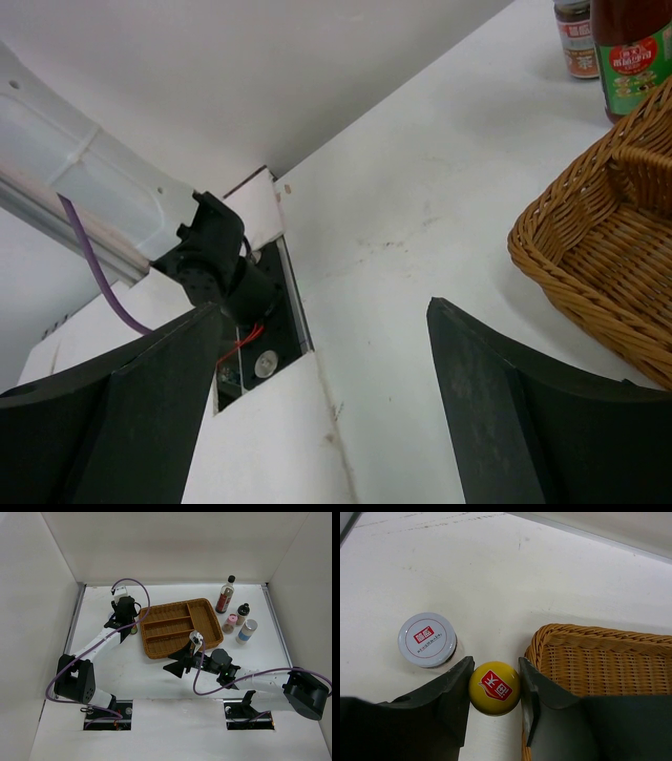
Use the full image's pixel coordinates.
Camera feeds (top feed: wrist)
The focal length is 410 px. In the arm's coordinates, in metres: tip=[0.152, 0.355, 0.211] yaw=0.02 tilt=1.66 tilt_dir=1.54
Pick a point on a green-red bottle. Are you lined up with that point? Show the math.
Green-red bottle: at (631, 57)
Spot straight below the gripper: (486, 465)
Error right in the image ≈ 0.199 m
Error up in the image ≈ 0.227 m
Image right, in the arm's axes = (cos(yaw), sin(yaw)) = (cos(0.02), sin(0.02)) = (1.000, 0.020)
Image up, in the arm's axes = (-sin(yaw), cos(yaw)) = (-0.020, 1.000)
Move = error right × image right + error up × image up = 0.199 × (1.000, 0.020) + 0.227 × (-0.020, 1.000) = (0.194, 0.231) m
Target = tip + move = (0.152, 0.355) + (0.194, 0.231) = (0.346, 0.586) m
Length of the move = √(0.194² + 0.231²) = 0.302 m
Lined up (within 0.02 m)? 0.302 ≥ 0.02, so no
